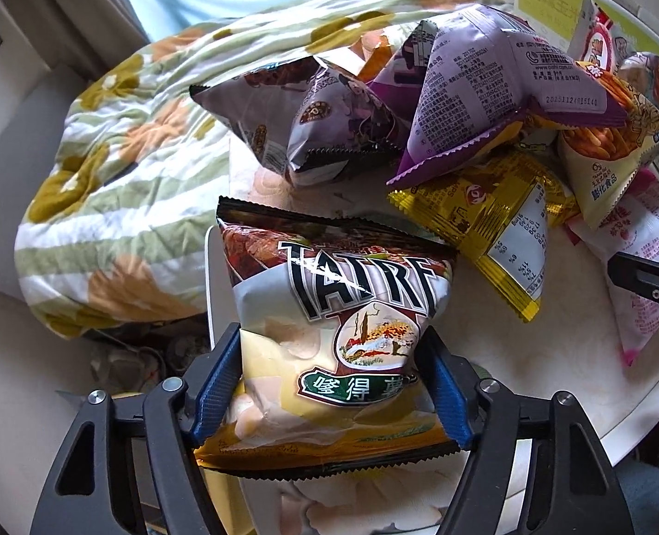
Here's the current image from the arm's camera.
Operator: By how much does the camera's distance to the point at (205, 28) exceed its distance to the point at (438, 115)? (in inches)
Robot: 26.4 in.
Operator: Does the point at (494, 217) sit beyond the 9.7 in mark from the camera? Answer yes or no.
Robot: No.
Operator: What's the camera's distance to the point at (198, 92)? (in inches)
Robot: 5.6 in.
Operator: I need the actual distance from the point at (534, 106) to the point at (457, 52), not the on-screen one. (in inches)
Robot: 1.7 in.
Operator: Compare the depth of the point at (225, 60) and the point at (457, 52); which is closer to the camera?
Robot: The point at (457, 52).
